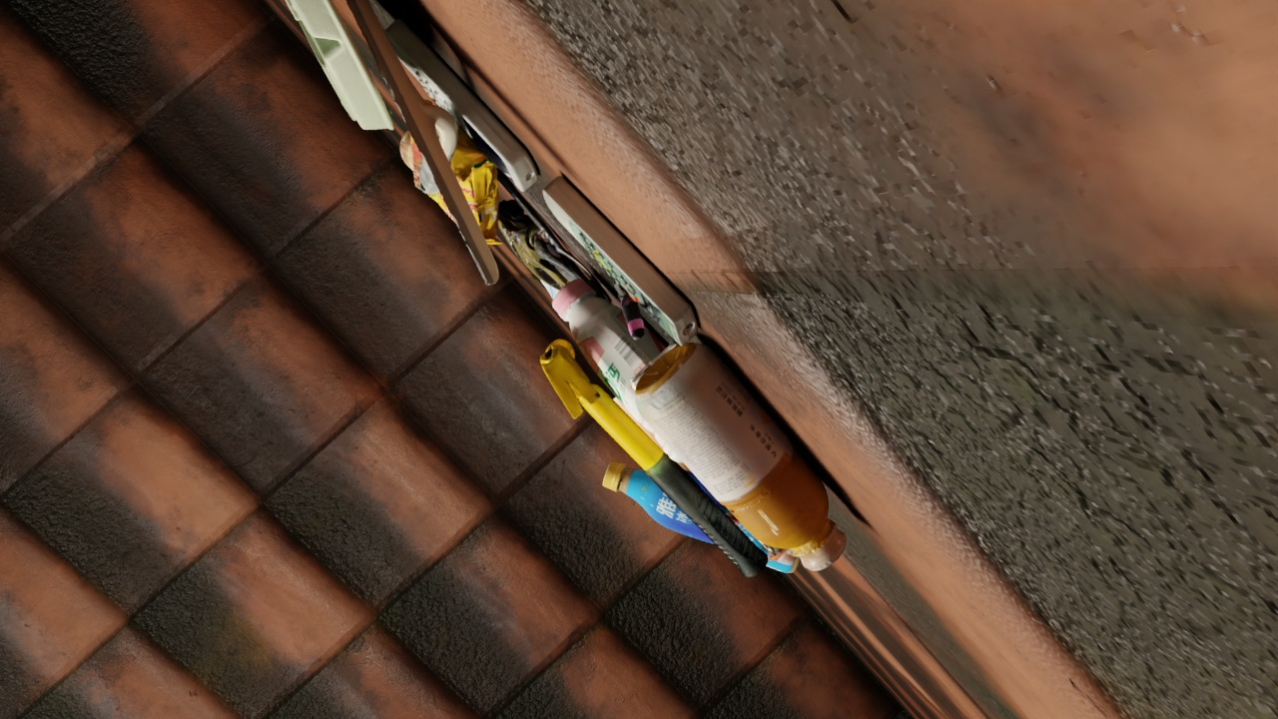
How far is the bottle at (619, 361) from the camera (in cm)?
85.7
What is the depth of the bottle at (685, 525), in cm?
95.9
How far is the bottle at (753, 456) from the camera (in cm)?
65.0
